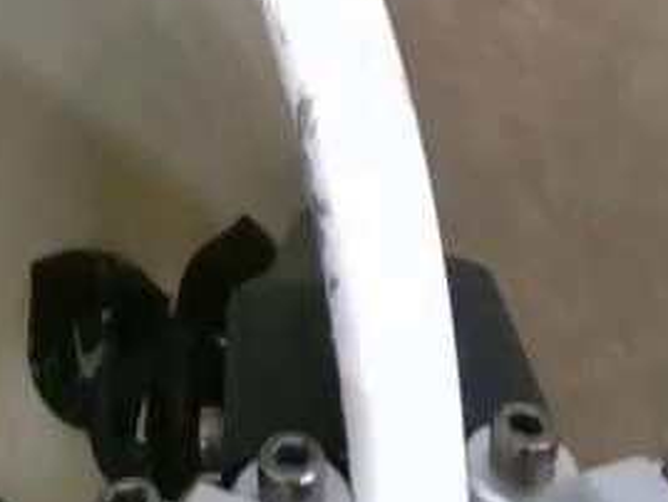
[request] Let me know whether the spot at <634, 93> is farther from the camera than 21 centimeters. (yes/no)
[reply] Yes
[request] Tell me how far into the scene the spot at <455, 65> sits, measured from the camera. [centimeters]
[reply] About 41.7 centimeters from the camera.
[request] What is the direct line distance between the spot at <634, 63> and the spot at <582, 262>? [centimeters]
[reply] I get 7.7 centimeters.
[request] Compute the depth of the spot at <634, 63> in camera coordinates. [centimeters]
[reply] Its depth is about 39.8 centimeters.
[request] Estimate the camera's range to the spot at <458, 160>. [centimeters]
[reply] 40.9 centimeters from the camera.
